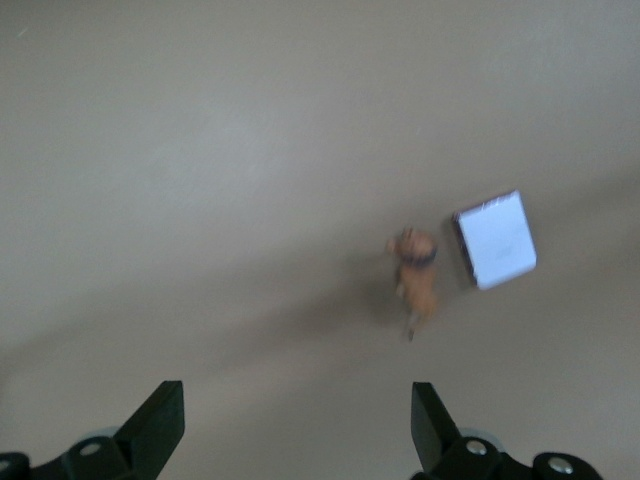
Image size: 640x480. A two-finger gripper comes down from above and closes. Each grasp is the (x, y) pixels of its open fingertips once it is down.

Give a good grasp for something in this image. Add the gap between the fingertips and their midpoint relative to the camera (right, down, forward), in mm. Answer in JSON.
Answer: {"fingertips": [[385, 273], [443, 259]], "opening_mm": 62, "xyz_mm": [93, 22, 394]}

